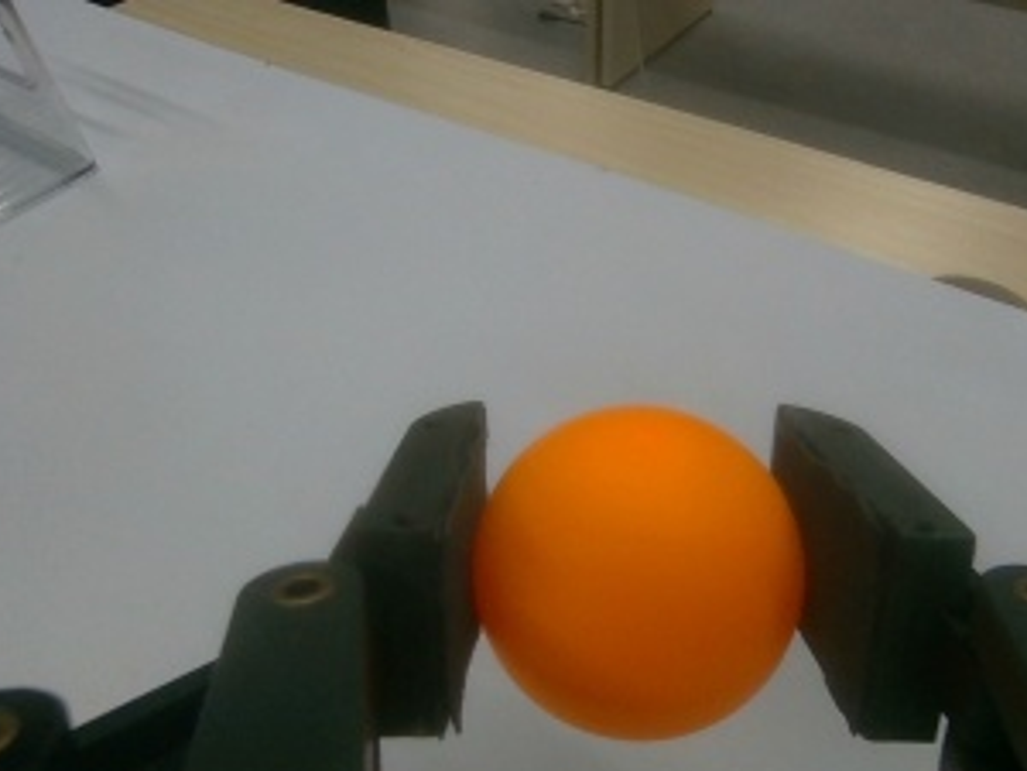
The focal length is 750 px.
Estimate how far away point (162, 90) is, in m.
0.36
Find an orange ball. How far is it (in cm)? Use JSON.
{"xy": [638, 546], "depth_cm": 7.3}
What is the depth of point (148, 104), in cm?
35.2
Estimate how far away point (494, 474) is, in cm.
21.0
